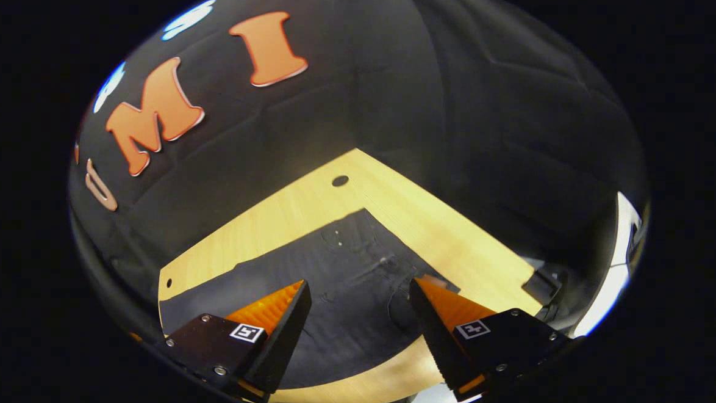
(1) the jeans at x=353, y=280 further from lens than the table at x=427, y=219
Solution: nope
(2) I'd like the distance from the camera to the spot at x=335, y=289. Report lengths in millimetres. Just the number.
Solution: 337
(3) what depth is the spot at x=436, y=154 at
Report lengths in millimetres. Just the number.
Solution: 799
(4) I'm trying to figure out if the spot at x=307, y=123 or the spot at x=471, y=157 is closer to the camera. Which?
Solution: spot at x=307, y=123
(5) Camera distance of the spot at x=258, y=126 (millimetres)? Just the number.
Solution: 433
